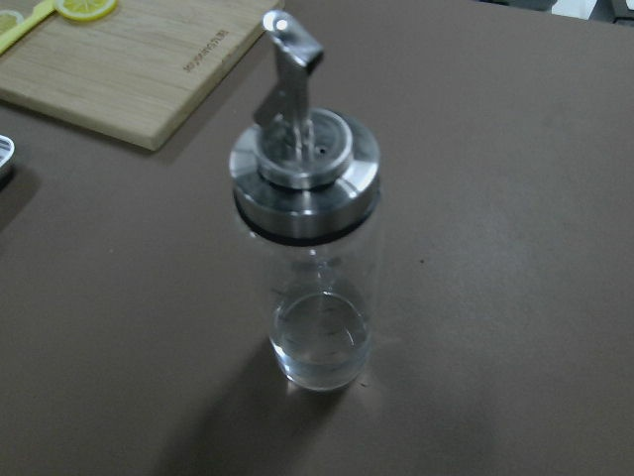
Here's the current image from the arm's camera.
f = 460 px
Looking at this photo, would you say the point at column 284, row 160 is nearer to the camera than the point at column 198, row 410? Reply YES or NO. YES
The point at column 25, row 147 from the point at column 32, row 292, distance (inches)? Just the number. 6.0
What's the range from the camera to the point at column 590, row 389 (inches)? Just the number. 10.6
